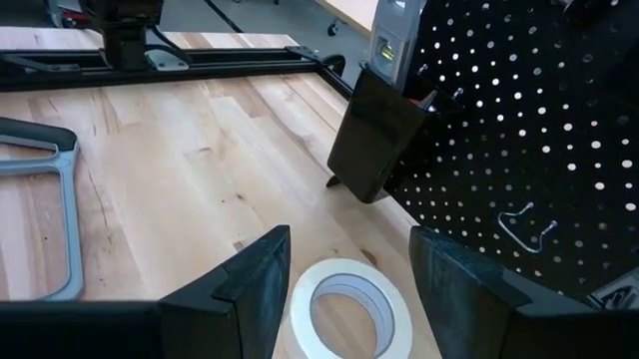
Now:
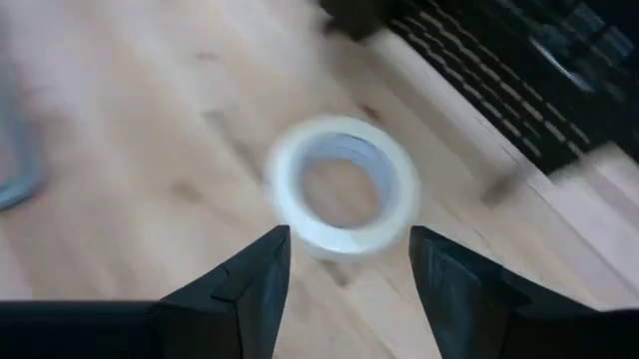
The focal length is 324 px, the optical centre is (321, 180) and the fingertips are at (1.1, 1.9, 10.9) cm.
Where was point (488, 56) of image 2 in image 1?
[467, 225]
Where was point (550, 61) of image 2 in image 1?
[512, 237]
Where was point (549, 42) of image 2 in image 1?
[511, 223]
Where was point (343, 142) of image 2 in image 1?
[349, 281]
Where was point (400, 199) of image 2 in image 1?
[396, 337]
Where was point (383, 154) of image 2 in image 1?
[382, 294]
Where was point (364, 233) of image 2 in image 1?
out of view
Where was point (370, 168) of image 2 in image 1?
[371, 305]
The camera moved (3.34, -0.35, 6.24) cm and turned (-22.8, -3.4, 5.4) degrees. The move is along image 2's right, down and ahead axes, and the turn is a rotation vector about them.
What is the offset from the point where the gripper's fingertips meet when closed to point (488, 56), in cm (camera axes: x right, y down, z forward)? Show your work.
Match in image 1: (467, 225)
Lens distortion: small, but the parallax is too slight for a reliable depth
Depth ~ 29.1 cm
Right of the camera ~ 15.2 cm
Down from the camera ~ -11.3 cm
Offset = (right, down, depth) - fingertips = (15.2, -11.3, 29.1) - (1.1, 1.9, 10.9) = (14.1, -13.2, 18.2) cm
Would the fingertips close on that exact spot? no
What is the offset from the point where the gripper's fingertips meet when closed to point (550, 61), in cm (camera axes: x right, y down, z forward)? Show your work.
Match in image 1: (512, 237)
Lens distortion: small, but the parallax is too slight for a reliable depth
Depth ~ 25.6 cm
Right of the camera ~ 18.4 cm
Down from the camera ~ -9.6 cm
Offset = (right, down, depth) - fingertips = (18.4, -9.6, 25.6) - (1.1, 1.9, 10.9) = (17.3, -11.5, 14.7) cm
Would the fingertips close on that exact spot? no
